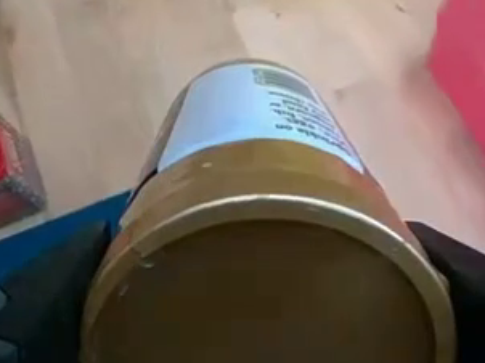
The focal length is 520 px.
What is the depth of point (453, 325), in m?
0.080
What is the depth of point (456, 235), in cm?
36.5
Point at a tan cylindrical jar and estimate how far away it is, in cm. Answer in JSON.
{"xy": [272, 259], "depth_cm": 7.7}
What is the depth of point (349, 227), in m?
0.073
